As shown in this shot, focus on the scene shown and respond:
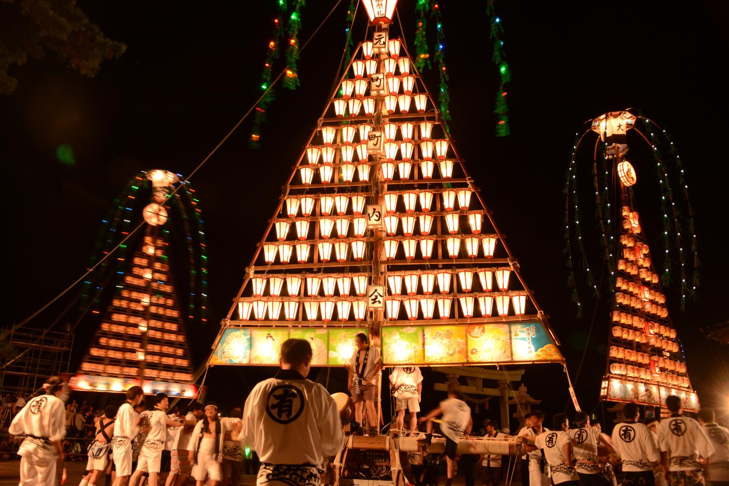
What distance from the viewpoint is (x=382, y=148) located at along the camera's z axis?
1545 cm

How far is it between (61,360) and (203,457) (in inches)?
905

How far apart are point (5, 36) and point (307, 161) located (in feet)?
37.5

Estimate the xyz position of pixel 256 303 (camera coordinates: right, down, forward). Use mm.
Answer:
(-3262, 1829, 16625)

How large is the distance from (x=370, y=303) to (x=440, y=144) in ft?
19.4

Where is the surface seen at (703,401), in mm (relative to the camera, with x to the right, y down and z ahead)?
(20116, 9432, 32562)

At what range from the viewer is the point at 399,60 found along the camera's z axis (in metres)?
18.5

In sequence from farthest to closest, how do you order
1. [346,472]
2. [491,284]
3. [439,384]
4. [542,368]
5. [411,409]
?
[542,368]
[439,384]
[491,284]
[411,409]
[346,472]

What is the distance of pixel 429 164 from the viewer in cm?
1689

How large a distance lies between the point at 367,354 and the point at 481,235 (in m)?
7.54

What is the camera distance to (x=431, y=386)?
40.0 metres

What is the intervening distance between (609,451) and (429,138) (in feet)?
38.2

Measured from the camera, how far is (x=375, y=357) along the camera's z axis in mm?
9750

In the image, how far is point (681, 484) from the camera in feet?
21.7

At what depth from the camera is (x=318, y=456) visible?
4.11 meters

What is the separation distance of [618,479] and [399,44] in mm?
14749

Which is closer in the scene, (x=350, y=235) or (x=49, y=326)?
(x=350, y=235)

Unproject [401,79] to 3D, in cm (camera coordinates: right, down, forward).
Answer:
(123, -540, 1803)

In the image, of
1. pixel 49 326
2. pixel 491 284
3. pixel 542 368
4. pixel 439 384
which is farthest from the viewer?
pixel 542 368

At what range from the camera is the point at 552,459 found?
7723mm

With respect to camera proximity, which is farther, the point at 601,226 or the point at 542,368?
the point at 542,368

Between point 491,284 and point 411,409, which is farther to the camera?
point 491,284

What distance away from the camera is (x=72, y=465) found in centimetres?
1664
